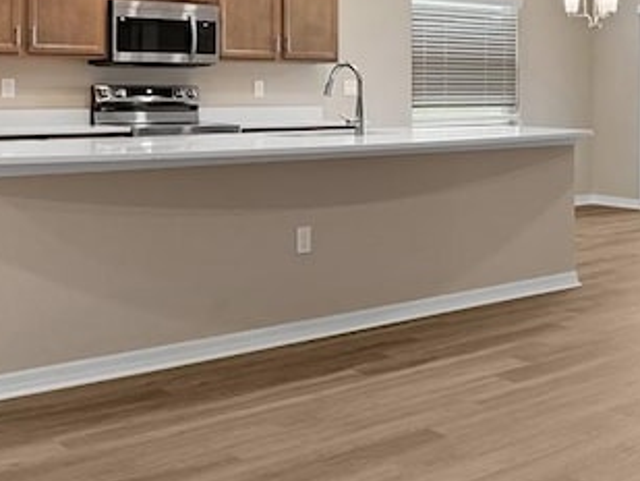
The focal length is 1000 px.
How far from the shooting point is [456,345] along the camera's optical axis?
4283 millimetres

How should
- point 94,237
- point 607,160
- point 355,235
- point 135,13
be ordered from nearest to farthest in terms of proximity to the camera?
point 94,237 → point 355,235 → point 135,13 → point 607,160

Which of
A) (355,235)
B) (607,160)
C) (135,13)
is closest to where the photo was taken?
(355,235)

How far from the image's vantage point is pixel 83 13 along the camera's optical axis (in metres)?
6.32

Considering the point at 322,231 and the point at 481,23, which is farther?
the point at 481,23

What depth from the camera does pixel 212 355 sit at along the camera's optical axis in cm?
420

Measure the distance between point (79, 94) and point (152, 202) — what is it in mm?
3007

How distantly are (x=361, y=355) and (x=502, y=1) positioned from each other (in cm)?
560

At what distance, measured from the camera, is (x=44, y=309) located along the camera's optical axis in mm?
3838

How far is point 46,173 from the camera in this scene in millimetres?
3717

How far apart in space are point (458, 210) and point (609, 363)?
4.48 feet

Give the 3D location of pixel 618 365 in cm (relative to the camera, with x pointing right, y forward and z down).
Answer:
(117, 386, 50)

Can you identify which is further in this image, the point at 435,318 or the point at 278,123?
the point at 278,123

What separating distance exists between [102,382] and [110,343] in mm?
160

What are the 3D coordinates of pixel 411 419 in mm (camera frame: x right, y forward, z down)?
(303, 3317, 586)

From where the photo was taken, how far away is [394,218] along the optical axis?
4769 millimetres

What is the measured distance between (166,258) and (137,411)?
76 cm

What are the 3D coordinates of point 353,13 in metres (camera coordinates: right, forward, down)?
(0.26, 7.97, -1.83)

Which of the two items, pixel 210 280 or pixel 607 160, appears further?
pixel 607 160

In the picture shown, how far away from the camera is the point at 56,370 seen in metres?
3.87

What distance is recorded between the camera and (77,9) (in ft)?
20.6

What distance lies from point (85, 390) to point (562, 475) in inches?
72.3

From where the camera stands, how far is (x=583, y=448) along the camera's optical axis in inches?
117
